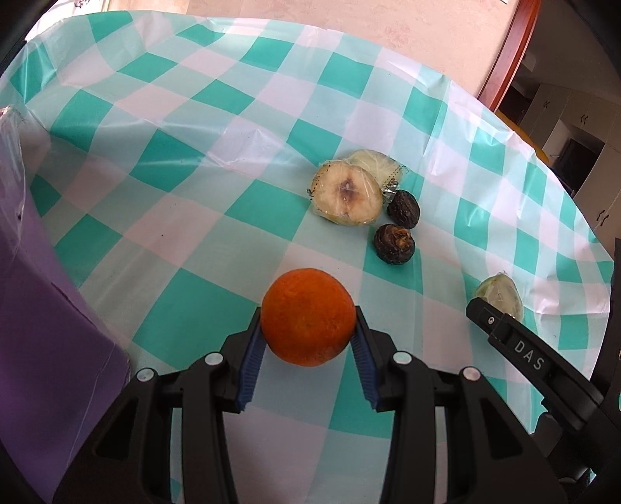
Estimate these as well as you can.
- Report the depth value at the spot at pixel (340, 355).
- The spot at pixel (340, 355) sits about 13.0cm away.
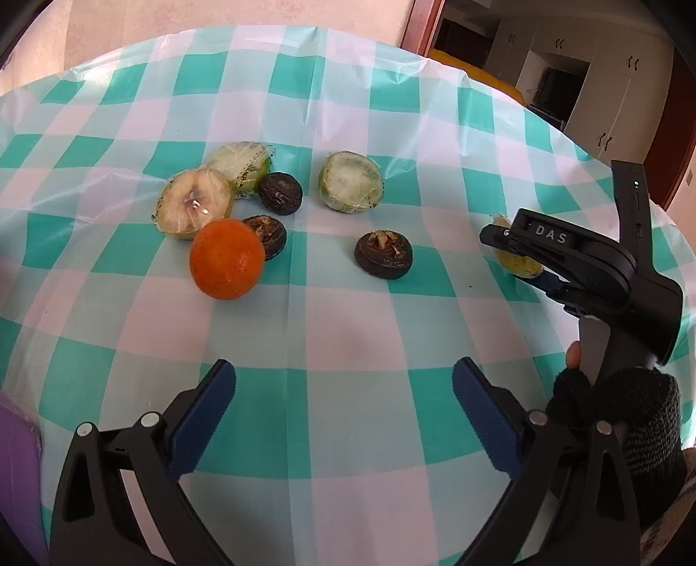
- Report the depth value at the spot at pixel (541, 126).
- The spot at pixel (541, 126) sits about 27.5cm away.
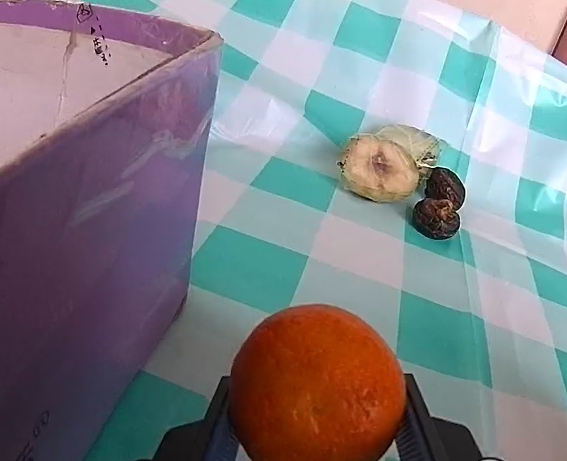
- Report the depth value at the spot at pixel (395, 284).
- The spot at pixel (395, 284) sits about 25.6cm away.
